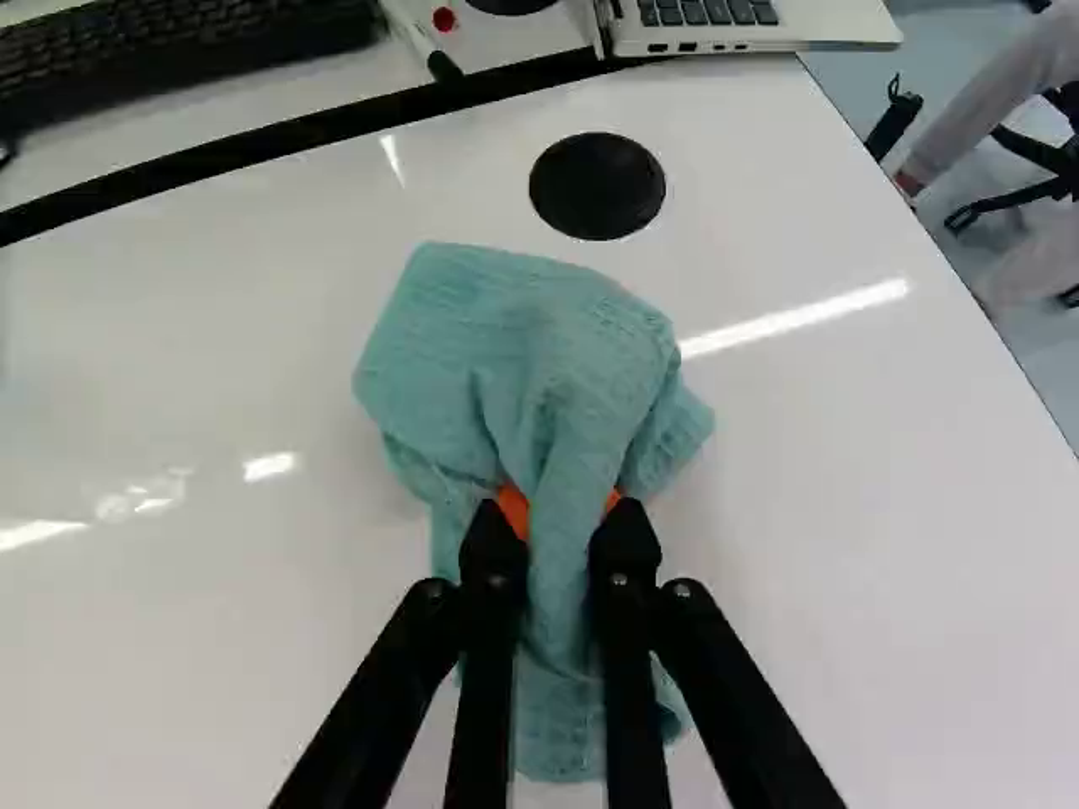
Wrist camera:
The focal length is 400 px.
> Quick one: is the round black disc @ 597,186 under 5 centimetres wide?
no
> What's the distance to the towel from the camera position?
14.8 centimetres
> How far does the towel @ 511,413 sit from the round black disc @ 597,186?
19.8 centimetres
